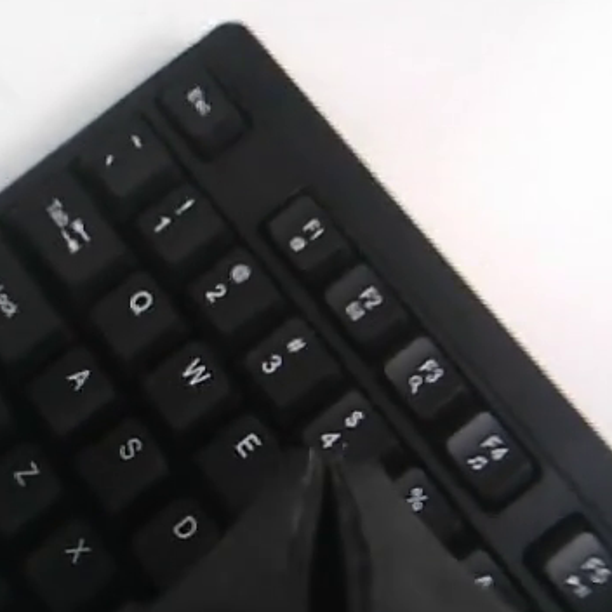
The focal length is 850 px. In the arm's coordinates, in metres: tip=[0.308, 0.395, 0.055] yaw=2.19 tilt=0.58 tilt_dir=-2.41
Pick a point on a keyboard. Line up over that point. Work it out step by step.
Keyboard: at (14, 444)
Where the gripper would land: (335, 541)
Offset right in the image: about -0.064 m
Offset up in the image: about 0.019 m
Image right, in the arm's axes = (cos(yaw), sin(yaw)) = (cos(2.19), sin(2.19)) = (-0.580, 0.814)
Image up, in the arm's axes = (-sin(yaw), cos(yaw)) = (-0.814, -0.580)
Move = offset right * image right + offset up * image up = -0.064 * (-0.580, 0.814) + 0.019 * (-0.814, -0.580) = (0.022, -0.063) m
New position = tip + move = (0.308, 0.395) + (0.022, -0.063) = (0.330, 0.332) m
Length of the move = sqrt(0.022^2 + (-0.063)^2) = 0.067 m
Lined up before moving (within 0.02 m)? 0.067 >= 0.02, so no
